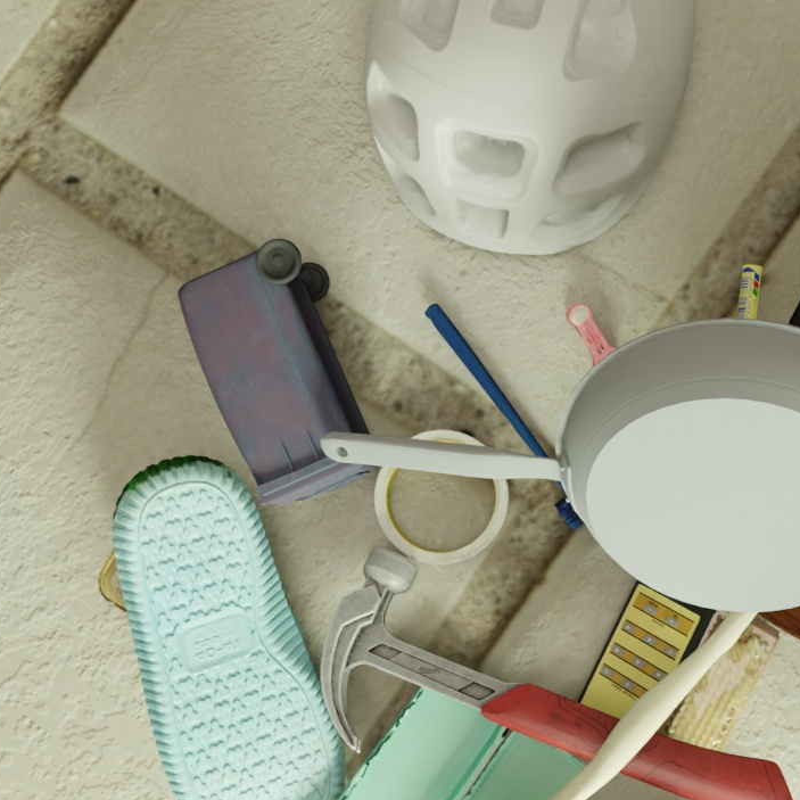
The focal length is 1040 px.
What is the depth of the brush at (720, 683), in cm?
70.5
